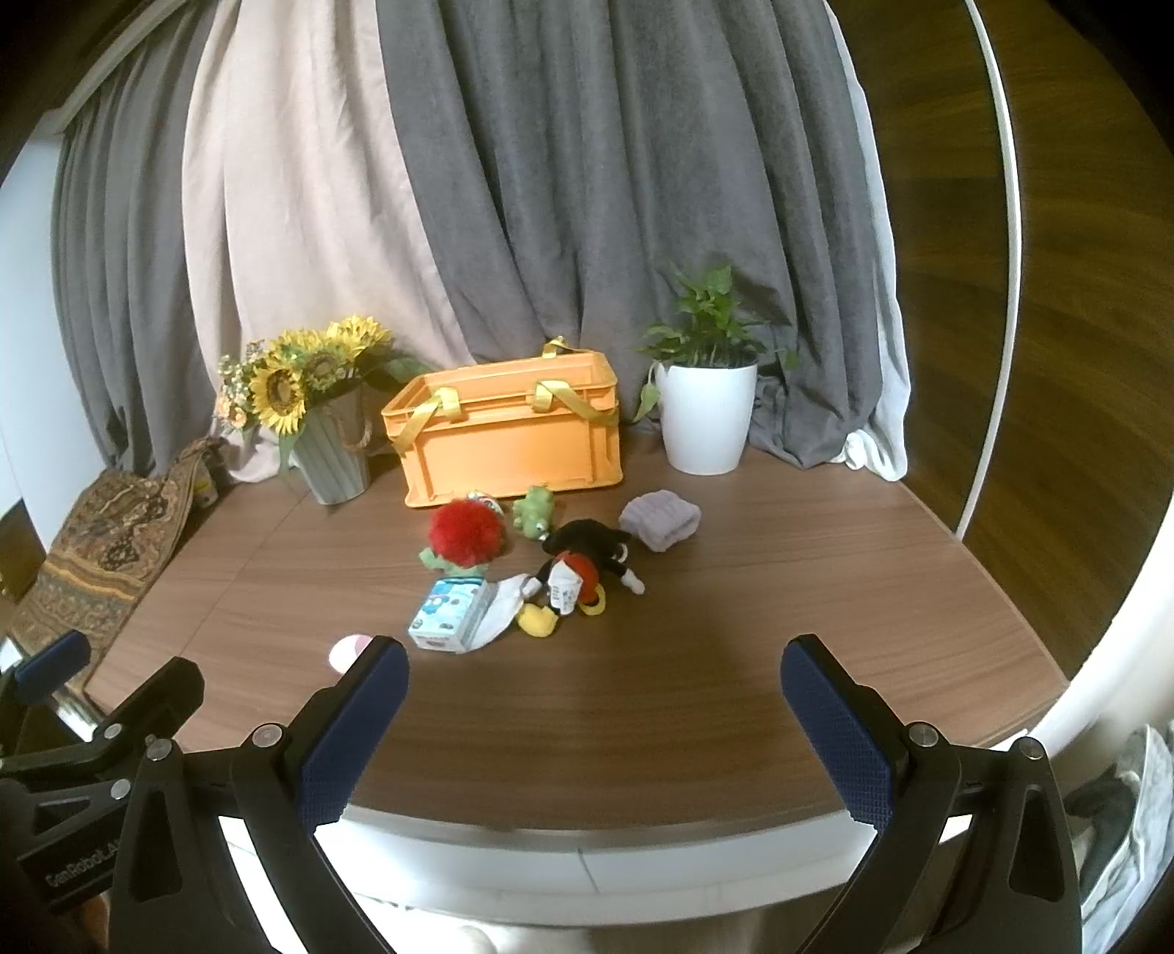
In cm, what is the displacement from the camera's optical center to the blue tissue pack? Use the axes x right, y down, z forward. (-12.4, 9.2, 36.2)
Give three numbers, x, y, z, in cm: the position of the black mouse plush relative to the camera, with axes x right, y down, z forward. (-0.8, 4.6, 36.5)
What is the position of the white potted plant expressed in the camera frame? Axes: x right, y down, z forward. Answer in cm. (13.9, -13.1, 52.9)
